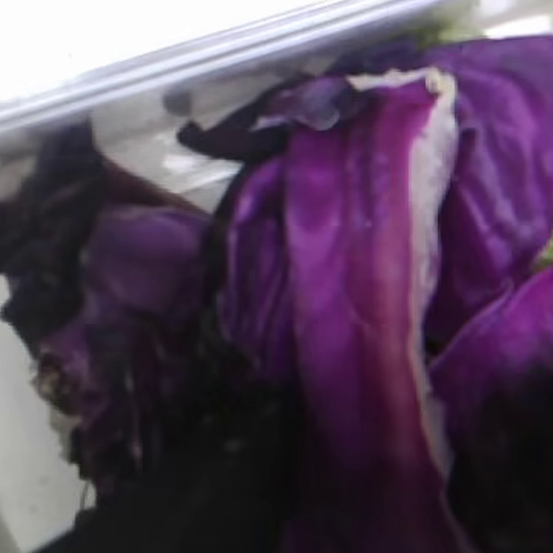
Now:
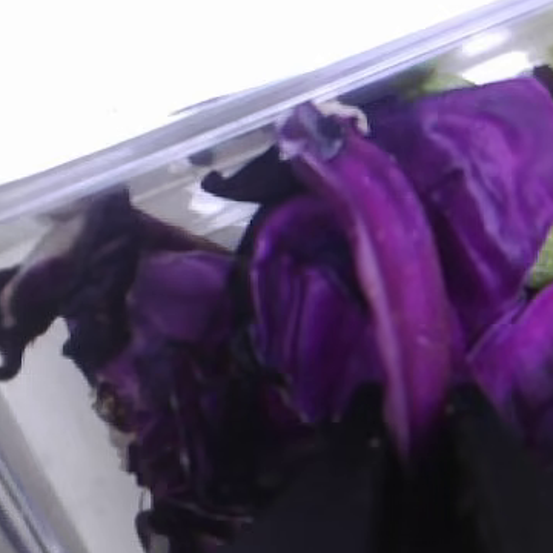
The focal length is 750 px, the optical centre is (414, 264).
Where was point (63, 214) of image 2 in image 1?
[10, 152]
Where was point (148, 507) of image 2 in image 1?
[90, 505]
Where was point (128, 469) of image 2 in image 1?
[69, 458]
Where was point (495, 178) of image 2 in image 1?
[511, 143]
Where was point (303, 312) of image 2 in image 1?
[284, 286]
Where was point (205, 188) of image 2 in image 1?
[181, 140]
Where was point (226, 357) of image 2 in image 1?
[193, 333]
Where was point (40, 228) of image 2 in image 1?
out of view
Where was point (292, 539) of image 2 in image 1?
on the gripper
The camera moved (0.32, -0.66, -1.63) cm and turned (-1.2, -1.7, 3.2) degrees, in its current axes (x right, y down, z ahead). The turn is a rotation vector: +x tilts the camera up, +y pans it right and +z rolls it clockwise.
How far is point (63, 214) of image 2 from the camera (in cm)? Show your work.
Same point in image 1: (10, 152)
Lens distortion: small
Corrected for the turn = (10, 152) rotated by (1.2, 1.7, -3.2) degrees = (31, 160)
Parallax in y = 160 - 214 = -54 px
Pixels from centre = 160 - 264 = -104 px
Depth = (focal length · move down - pixels from centre · move ahead) / parallax = (750 · (-0.66) - (-104) · (-1.63)) / (-54) = (-495 - 169.52) / (-54) = -664.52 / (-54) = 12.3 cm
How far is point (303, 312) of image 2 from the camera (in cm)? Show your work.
Same point in image 1: (284, 286)
Lens distortion: small
Corrected for the turn = (284, 286) rotated by (1.2, 1.7, -3.2) degrees = (308, 277)
Parallax in y = 277 - 312 = -35 px
Pixels from centre = 277 - 264 = 13 px
Depth = (focal length · move down - pixels from centre · move ahead) / parallax = (750 · (-0.66) - 13 · (-1.63)) / (-35) = (-495 - (-21.19)) / (-35) = -473.81 / (-35) = 13.5 cm
